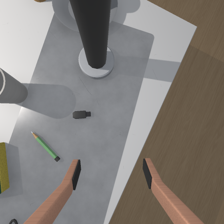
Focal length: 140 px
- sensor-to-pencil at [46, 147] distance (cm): 32.7
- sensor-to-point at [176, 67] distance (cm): 37.6
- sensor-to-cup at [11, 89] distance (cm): 26.8
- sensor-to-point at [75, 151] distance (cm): 34.0
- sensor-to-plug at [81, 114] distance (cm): 33.9
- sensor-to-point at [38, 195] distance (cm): 32.7
